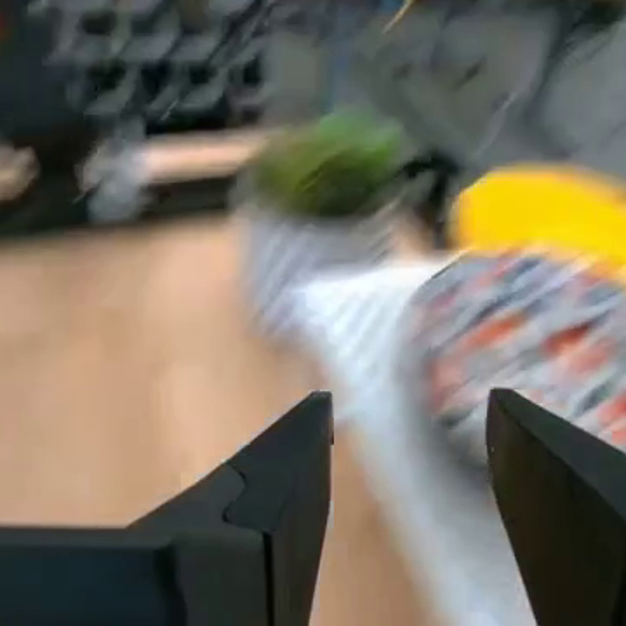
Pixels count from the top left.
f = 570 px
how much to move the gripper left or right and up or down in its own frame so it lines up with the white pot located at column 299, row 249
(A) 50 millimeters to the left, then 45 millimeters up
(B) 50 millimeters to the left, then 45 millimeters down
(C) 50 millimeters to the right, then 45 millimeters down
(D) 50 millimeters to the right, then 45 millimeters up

B

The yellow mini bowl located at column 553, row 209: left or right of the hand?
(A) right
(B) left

A

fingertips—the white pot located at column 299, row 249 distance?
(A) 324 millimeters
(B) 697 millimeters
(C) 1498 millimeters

A

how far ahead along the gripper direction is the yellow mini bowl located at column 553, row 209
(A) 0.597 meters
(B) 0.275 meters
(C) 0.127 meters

B

